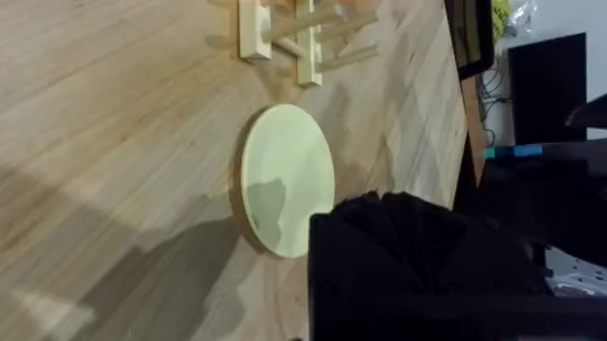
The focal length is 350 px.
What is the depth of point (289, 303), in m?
0.261
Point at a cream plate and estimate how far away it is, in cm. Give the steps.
Location: (284, 180)
Edge pixels: (270, 251), (303, 109)
Size in pixels = √((303 − 270)² + (251 − 109)²) = 146 px
True size ≈ 11.5 cm
Distance = focal length × true size / size in pixels = 350 × 11.5 / 146 = 27.6 cm
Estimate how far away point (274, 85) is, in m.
0.264
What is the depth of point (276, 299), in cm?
24.9
